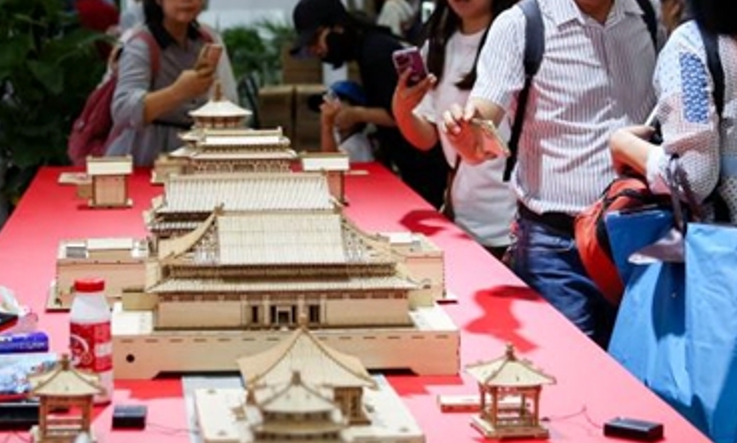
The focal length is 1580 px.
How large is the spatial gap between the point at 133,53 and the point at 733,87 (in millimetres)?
2701

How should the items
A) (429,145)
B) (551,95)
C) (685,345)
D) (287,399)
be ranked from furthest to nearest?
(429,145)
(551,95)
(685,345)
(287,399)

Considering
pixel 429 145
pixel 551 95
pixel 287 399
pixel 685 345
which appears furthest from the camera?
pixel 429 145

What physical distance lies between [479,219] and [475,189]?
91mm

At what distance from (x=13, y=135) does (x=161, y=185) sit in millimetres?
1716

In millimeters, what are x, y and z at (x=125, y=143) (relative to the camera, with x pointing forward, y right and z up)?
(5694, -881, 283)

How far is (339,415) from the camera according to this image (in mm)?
1898

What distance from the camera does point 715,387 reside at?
10.2ft

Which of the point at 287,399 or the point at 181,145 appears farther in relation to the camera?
the point at 181,145

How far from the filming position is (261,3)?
9.62m

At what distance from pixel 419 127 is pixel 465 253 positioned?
0.67 metres

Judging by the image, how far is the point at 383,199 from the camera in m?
5.06

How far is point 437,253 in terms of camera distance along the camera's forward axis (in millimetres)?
3382

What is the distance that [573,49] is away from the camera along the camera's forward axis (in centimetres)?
395

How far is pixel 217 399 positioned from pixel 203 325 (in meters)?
0.38

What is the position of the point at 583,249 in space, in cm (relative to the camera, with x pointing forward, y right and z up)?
(363, 48, -6)

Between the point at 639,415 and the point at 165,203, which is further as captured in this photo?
the point at 165,203

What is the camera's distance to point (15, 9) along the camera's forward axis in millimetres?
6667

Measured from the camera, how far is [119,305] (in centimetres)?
319

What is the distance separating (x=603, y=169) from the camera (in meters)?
3.93

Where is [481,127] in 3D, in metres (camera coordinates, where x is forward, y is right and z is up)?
(3.74, 0.26, 0.22)

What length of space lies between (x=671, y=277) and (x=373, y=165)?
2712 mm
